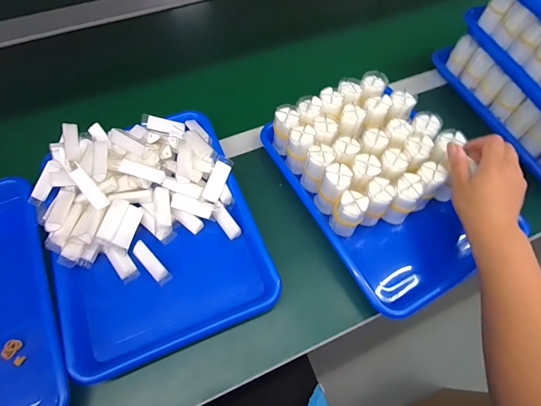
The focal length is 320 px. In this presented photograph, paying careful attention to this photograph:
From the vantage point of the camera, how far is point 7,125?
27.30 inches

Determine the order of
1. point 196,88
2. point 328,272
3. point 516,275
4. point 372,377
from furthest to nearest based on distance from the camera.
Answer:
point 372,377
point 196,88
point 328,272
point 516,275

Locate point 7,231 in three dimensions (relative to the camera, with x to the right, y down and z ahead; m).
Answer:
(-0.353, 0.038, 0.415)

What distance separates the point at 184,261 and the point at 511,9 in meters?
0.586

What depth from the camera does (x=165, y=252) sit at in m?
0.419

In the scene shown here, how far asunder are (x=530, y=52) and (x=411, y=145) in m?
0.224

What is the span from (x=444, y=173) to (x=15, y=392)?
0.556 meters

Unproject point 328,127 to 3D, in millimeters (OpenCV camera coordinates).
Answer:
(79, -103, 435)

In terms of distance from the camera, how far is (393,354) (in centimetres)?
94.0

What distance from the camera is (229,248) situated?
1.401ft

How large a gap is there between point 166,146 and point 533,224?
58.0 centimetres

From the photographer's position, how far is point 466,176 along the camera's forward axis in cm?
37.6

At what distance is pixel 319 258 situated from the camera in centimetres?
46.7

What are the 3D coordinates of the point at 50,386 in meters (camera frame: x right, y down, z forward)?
(-0.235, 0.195, 0.327)

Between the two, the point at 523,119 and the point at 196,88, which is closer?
the point at 523,119

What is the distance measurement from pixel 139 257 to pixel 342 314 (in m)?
0.288

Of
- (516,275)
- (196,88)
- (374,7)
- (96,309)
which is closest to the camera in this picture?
(516,275)

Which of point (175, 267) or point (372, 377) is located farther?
point (372, 377)

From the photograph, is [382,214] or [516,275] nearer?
[516,275]

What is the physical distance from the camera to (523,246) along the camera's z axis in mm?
330

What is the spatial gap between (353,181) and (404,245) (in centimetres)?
16.4

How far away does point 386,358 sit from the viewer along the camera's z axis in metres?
0.945

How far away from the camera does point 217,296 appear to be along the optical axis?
0.406m
